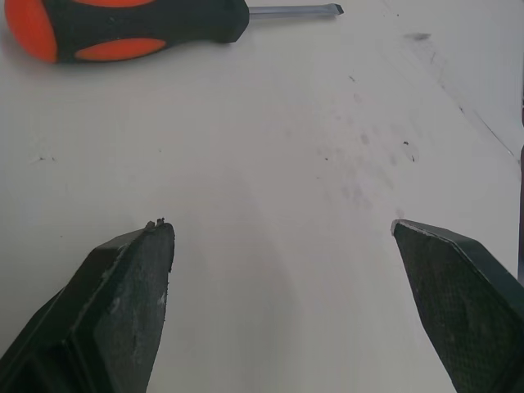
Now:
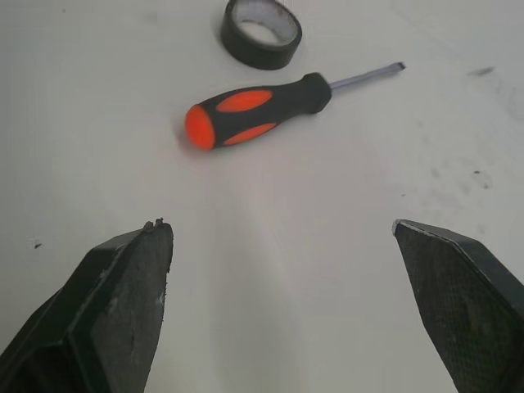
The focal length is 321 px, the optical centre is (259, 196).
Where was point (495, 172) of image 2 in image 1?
[423, 145]
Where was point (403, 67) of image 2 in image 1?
[340, 11]
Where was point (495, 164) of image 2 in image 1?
[423, 136]
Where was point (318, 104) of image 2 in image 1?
[231, 30]
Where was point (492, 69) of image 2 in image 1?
[429, 35]
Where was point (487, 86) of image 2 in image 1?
[422, 53]
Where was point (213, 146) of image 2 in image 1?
[57, 58]
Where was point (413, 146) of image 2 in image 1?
[343, 104]
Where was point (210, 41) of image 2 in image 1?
out of view
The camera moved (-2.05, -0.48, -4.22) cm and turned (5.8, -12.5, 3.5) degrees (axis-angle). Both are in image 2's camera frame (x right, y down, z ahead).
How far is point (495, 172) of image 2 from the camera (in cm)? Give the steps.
In image 1: (423, 145)
Lens distortion: too large to triangulate
Estimated depth ≈ 23.2 cm
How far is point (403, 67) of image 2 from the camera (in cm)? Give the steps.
In image 1: (340, 11)
Lens distortion: small
With the camera's turn undone = (340, 11) rotated by (-5.8, 12.5, -3.5) degrees = (402, 33)
Disparity in y = 33 − 67 = -34 px
Pixels from centre = 33 − 196 = -163 px
Depth = (focal length × move down − pixels from centre × move ahead) ÷ disparity = (321 × (-0.48) − (-163) × (-4.22)) ÷ (-34) = (-154.08 − 687.86) ÷ (-34) = -841.94 ÷ (-34) = 24.8 cm
